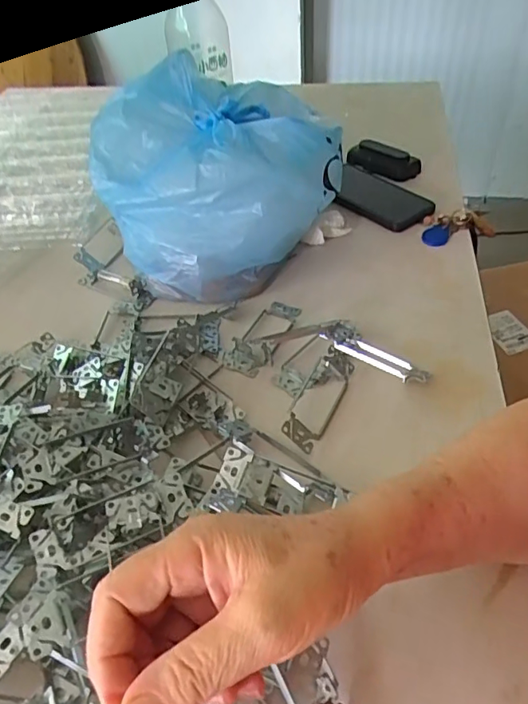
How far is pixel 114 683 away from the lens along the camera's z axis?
209 millimetres

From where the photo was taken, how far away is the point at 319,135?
1.837 ft

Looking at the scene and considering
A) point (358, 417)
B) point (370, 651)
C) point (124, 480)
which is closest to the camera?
point (370, 651)

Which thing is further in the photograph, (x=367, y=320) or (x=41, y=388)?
(x=367, y=320)

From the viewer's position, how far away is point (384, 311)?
0.536 meters

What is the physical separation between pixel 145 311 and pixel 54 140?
40.2 cm

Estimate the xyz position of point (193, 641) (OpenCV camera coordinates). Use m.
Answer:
(-0.029, 0.119, 0.212)

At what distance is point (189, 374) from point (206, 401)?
0.113 feet

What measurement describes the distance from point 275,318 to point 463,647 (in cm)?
33.1

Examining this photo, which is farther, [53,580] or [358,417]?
[358,417]

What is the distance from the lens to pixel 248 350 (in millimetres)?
497

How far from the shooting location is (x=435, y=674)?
31.2 centimetres

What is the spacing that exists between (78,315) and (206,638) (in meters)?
0.500

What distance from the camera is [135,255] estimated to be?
56.1 centimetres

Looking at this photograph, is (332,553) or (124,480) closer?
(332,553)

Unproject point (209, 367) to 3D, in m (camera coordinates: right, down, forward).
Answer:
(-0.053, 0.015, 0.498)

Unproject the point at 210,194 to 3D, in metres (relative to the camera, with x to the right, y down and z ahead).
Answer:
(-0.053, -0.155, 0.503)

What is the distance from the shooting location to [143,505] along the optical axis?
1.164 ft

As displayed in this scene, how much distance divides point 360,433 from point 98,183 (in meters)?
0.376

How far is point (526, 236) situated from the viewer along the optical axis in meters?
1.833

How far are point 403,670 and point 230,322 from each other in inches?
13.49

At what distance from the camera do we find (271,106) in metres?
0.605

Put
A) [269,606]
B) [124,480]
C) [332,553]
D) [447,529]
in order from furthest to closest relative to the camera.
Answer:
[124,480], [447,529], [332,553], [269,606]
